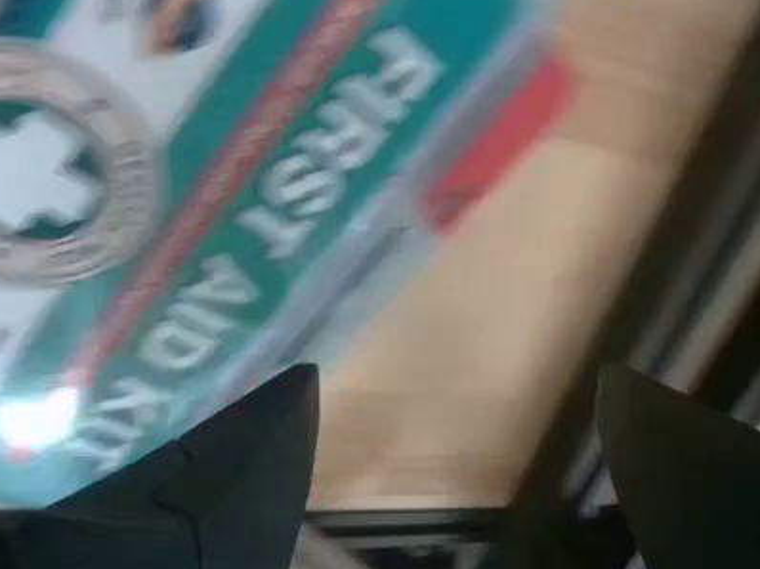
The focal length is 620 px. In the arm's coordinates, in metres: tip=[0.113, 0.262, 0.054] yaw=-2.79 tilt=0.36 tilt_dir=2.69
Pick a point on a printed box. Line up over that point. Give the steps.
Printed box: pixel (417, 216)
Going straight down, the gripper lands at: (375, 203)
Gap right in the picture ≈ 0.012 m
Gap up in the picture ≈ -0.006 m
Picture right, in the arm's axes = (cos(yaw), sin(yaw)) = (cos(-2.79), sin(-2.79)) = (-0.939, -0.344)
Picture up, in the arm's axes = (-sin(yaw), cos(yaw)) = (0.344, -0.939)
Move = gap right * picture right + gap up * picture up = 0.012 * (-0.939, -0.344) + (-0.006) * (0.344, -0.939) = (-0.013, 0.002) m
Goal = tip + move = (0.113, 0.262) + (-0.013, 0.002) = (0.100, 0.264) m
Distance to move = sqrt((-0.013)^2 + 0.002^2) = 0.013 m
Already lined up (within 0.02 m)? 0.013 < 0.02, so yes
